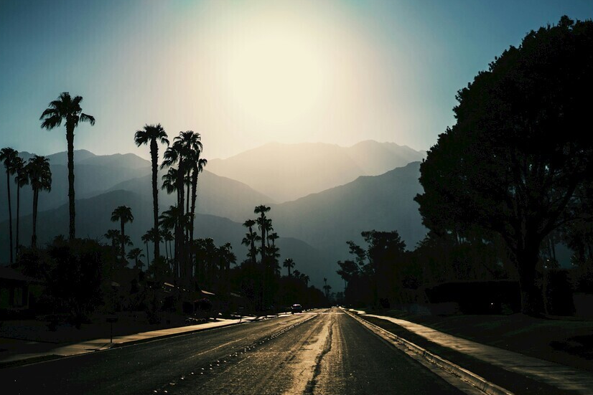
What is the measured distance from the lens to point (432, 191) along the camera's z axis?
34.3 meters

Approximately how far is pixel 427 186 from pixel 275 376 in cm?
2226

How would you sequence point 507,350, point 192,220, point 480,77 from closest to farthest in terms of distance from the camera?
point 507,350, point 480,77, point 192,220

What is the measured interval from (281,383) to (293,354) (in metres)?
8.12

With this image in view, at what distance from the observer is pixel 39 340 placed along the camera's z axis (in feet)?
93.6

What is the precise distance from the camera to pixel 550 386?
1213 cm

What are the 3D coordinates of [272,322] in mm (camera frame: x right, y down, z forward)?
(-2354, 12448, 56651)

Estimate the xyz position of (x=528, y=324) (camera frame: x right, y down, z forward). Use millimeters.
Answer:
(10756, 5903, 25982)

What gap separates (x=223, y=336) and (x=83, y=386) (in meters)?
21.3

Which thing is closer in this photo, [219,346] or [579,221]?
[219,346]

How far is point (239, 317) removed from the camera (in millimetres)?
71179

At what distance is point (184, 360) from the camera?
19.9 m

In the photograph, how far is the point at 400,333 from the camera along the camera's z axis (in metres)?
33.7

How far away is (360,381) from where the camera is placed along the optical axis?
1418 cm

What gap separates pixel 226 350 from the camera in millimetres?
24108

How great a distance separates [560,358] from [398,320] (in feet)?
129

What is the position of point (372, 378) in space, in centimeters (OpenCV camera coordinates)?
(197, 471, 1476)

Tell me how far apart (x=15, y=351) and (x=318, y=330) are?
72.6ft

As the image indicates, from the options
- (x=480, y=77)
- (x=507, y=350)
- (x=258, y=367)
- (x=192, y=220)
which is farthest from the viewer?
(x=192, y=220)

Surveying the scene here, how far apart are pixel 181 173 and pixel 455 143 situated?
139 ft

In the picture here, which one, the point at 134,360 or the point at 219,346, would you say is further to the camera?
the point at 219,346

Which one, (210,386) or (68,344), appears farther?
(68,344)

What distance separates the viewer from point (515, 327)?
26.0 meters
